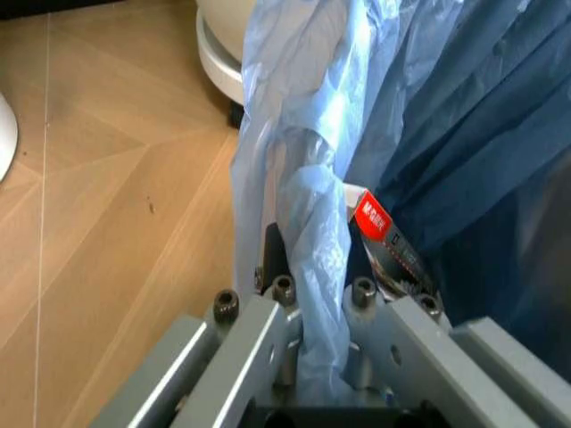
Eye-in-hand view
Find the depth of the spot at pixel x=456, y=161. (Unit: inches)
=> 8.2
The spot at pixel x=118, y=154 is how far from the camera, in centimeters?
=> 60.0
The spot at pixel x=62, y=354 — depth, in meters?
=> 0.444
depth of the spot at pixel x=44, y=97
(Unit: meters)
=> 0.647
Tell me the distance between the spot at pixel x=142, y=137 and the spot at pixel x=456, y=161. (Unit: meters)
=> 0.606
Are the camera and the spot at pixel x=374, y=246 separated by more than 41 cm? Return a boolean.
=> False
